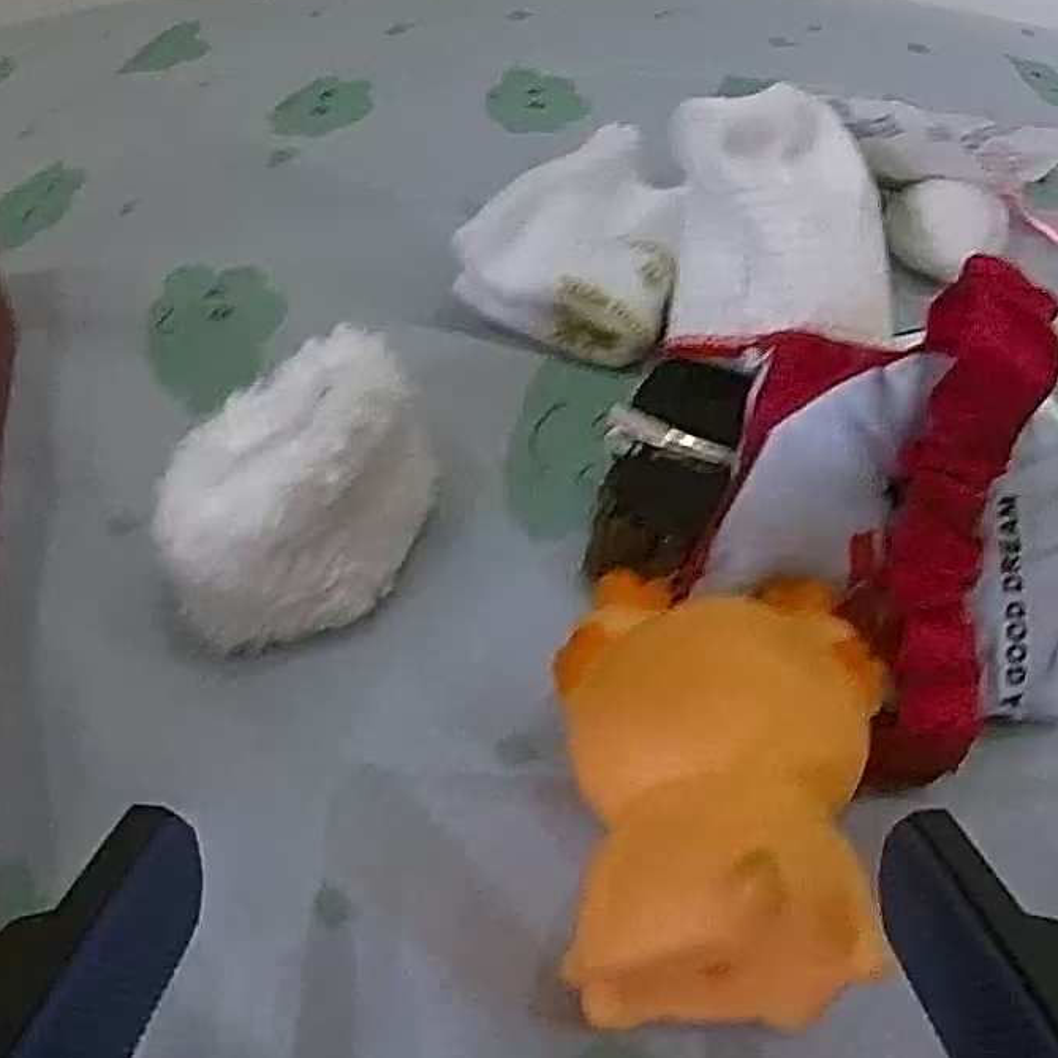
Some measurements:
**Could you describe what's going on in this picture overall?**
A gripper's two dark jaws reach over a pale grey surface printed with green smiling shapes. A fluffy white item sits by itself on the left, while an orange animal-shaped toy, white fabric items and a red, white and black bundle are gathered on the right. Some printed lettering shows at the right edge.

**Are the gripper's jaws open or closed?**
Open

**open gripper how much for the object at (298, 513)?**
2.5 in, roughly.

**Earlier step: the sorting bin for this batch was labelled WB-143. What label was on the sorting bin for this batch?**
WB-143

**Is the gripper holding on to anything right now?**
No, it isn't holding anything.

